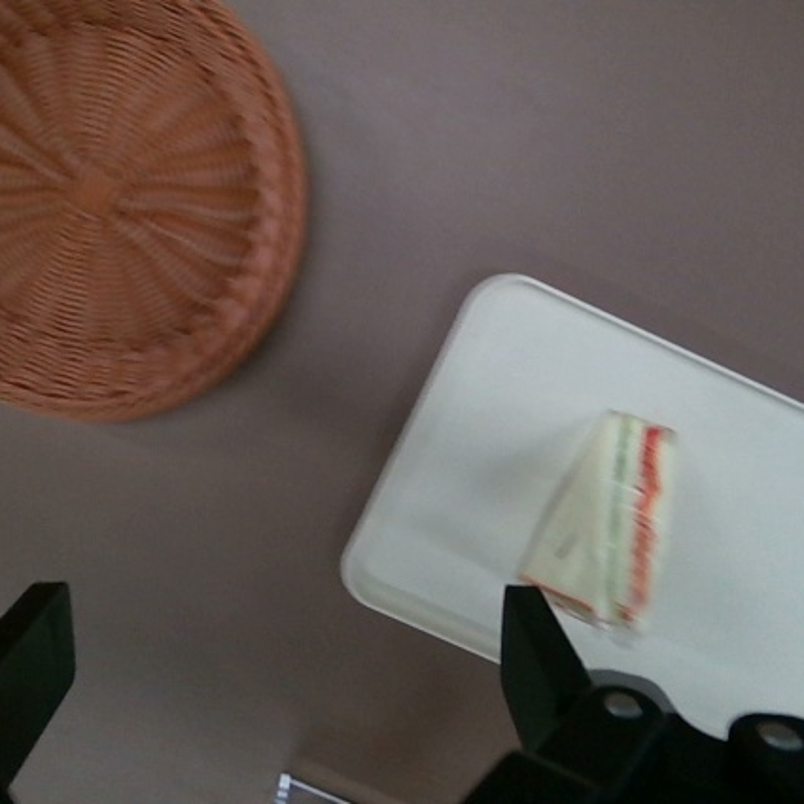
In the left-right direction, the basket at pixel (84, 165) is displaced from the claw by 16.3 cm to the left.
According to the wrist camera, the basket sits relative to the claw's center line at 12.6 cm up.
Seen from the camera, the basket lies at a depth of 49.1 cm.
